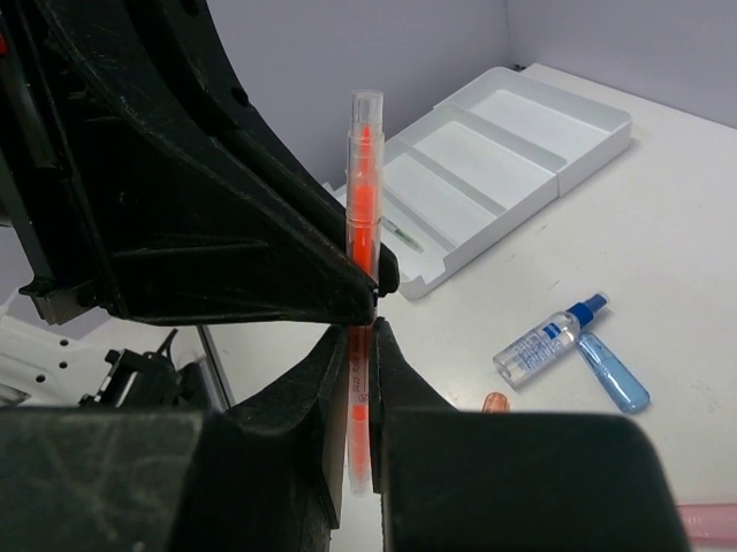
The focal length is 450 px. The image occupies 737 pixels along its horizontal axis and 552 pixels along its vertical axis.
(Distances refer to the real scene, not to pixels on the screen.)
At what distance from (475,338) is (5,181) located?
435mm

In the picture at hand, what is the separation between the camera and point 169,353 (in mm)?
588

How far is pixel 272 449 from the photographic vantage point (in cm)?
4.6

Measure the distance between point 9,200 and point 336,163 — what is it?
2.175 feet

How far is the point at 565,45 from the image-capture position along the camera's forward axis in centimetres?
70.7

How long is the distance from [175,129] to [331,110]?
630 millimetres

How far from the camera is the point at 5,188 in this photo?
0.407 ft

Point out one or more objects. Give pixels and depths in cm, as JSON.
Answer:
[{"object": "blue cap", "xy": [584, 311], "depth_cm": 44.6}, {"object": "white divided tray", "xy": [508, 162], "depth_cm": 64.1}, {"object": "thin green pen", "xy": [403, 237], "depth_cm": 61.9}]

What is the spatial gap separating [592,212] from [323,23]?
0.448 meters

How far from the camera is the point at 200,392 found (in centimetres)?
55.6

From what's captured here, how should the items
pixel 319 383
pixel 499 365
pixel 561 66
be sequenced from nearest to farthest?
pixel 319 383
pixel 499 365
pixel 561 66

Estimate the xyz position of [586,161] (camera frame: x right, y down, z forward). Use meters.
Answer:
(0.260, -0.139, 0.561)

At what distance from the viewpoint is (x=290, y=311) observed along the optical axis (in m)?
0.138

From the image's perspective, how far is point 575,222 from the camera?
21.41 inches

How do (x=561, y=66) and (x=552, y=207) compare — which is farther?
(x=561, y=66)

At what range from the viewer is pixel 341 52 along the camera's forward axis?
0.670 meters

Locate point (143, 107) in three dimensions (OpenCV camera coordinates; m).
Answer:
(-0.062, -0.043, 0.117)

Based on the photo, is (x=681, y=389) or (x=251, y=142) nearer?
(x=251, y=142)
